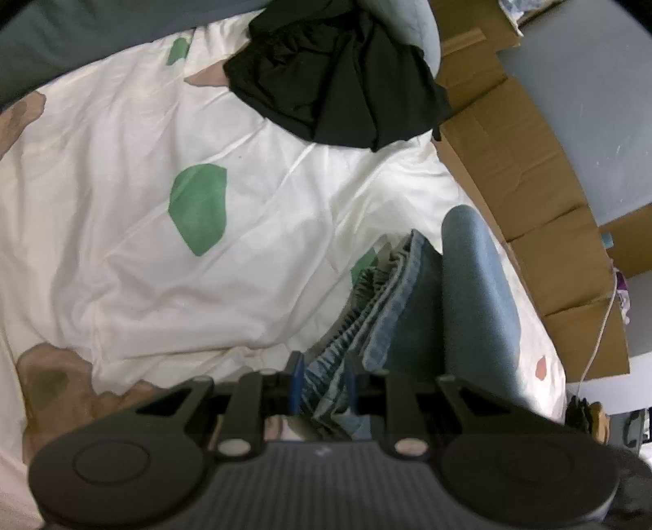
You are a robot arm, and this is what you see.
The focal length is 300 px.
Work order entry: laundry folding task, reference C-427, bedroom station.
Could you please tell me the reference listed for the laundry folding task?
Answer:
The reference listed is C-427.
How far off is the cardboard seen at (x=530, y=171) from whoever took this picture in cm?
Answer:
approx. 51.1 centimetres
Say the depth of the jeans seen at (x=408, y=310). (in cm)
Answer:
approx. 25.0 centimetres
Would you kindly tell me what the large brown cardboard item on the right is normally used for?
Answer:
Packing and storing things
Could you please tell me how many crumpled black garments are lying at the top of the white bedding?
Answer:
There is one crumpled black garment there.
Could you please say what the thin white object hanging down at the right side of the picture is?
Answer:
A white cable or cord
